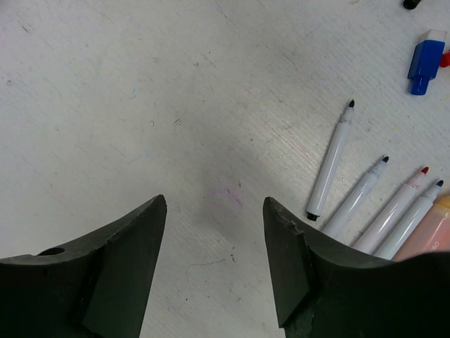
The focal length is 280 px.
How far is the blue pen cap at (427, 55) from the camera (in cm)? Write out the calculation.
Physical span ≈ 4.1 cm
Edge pixels: (416, 94), (435, 29)
Span in pixels = √((435 − 416)² + (94 − 29)²) = 68 px
Depth = focal length × physical span ÷ span in pixels = 280 × 4.1 ÷ 68 = 16.9 cm
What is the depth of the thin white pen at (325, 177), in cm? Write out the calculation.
Physical span ≈ 8.9 cm
Edge pixels: (311, 220), (353, 100)
Span in pixels = √((353 − 311)² + (220 − 100)²) = 127 px
Depth = focal length × physical span ÷ span in pixels = 280 × 8.9 ÷ 127 = 19.6 cm
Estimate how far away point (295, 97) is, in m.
0.20
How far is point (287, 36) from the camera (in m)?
0.20
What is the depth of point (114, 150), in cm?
21.6
